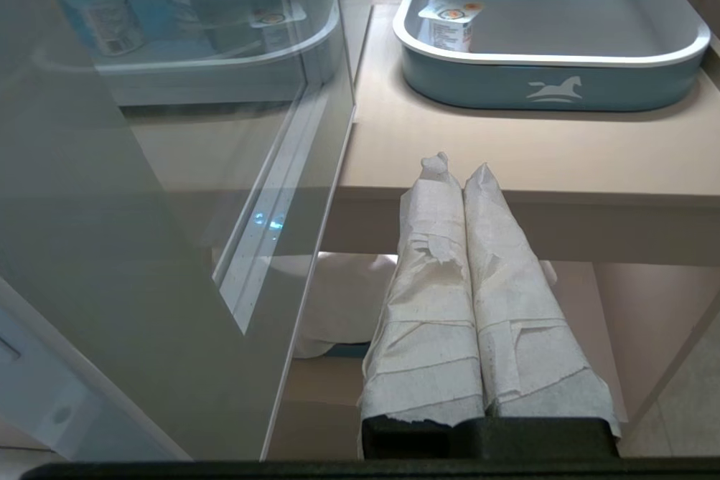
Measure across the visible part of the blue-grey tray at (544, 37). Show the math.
True size ≈ 33.4 cm
Endpoints: (395, 37), (708, 37)
Size in pixels = 708 − 395 = 313 px
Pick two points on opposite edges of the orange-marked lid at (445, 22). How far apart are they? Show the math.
True size ≈ 5.9 cm
Endpoints: (421, 18), (471, 28)
Size in pixels = √((471 − 421)² + (28 − 18)²) = 51 px
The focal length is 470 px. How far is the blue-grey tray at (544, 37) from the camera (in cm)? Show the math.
Distance from the camera = focal length × true size ÷ size in pixels = 470 × 33.4 ÷ 313 = 50.2 cm
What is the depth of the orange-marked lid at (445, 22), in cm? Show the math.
Distance from the camera = focal length × true size ÷ size in pixels = 470 × 5.9 ÷ 51 = 54.4 cm
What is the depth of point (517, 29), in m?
0.66
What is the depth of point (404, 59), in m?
0.53
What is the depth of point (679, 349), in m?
0.59
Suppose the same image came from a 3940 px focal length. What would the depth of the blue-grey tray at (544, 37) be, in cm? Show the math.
Distance from the camera = focal length × true size ÷ size in pixels = 3940 × 33.4 ÷ 313 = 420.4 cm
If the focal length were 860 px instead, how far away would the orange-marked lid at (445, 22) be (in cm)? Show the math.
Distance from the camera = focal length × true size ÷ size in pixels = 860 × 5.9 ÷ 51 = 99.5 cm
